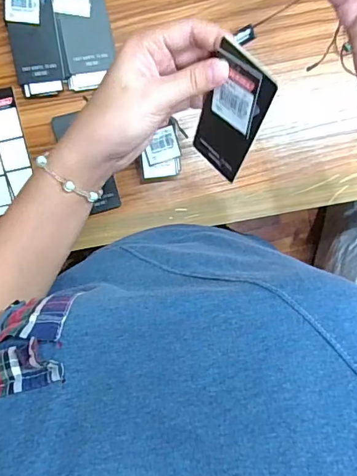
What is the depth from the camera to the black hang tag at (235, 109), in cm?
31.3
